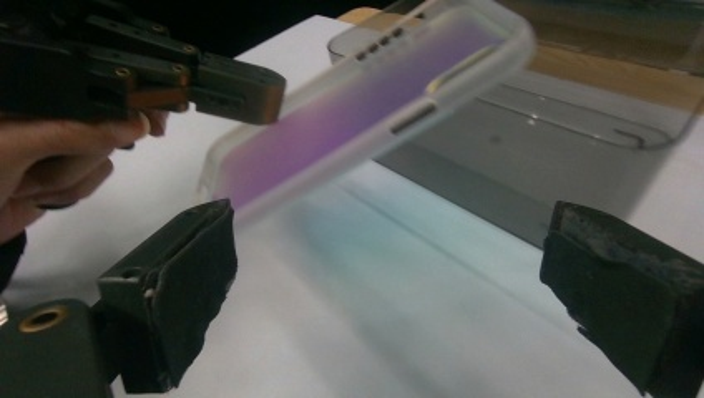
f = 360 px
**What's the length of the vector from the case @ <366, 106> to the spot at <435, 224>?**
0.137 m

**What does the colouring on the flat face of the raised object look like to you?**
It has a smooth, iridescent-looking gradient of purple and pink shades, with a pale border.

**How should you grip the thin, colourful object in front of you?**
Hold it gently by its edges so that you don't bend it or scratch its surface.

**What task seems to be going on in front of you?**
A phone case seems to be being moved or handed over with a gripper, near a clear, greyish container.

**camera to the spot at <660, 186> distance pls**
0.256 m

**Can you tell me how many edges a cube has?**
Twelve edges

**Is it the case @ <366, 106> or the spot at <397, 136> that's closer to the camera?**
the spot at <397, 136>

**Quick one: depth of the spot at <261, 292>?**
0.254 m

